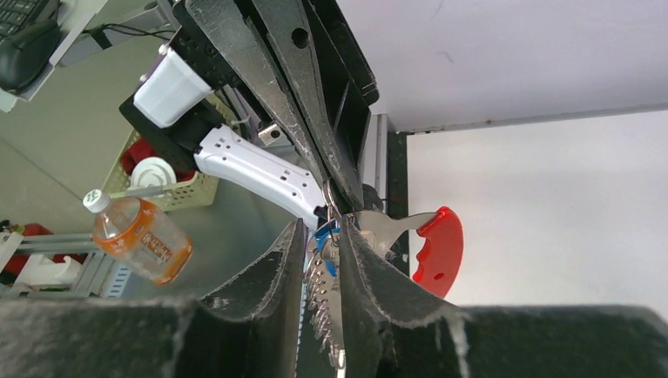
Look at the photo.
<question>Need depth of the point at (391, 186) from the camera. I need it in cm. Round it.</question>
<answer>66 cm.</answer>
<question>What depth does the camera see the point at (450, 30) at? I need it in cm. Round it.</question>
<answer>61 cm.</answer>
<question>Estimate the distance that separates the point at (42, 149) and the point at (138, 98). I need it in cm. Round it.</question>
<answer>111 cm.</answer>
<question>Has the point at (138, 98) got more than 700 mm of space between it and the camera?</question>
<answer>No.</answer>
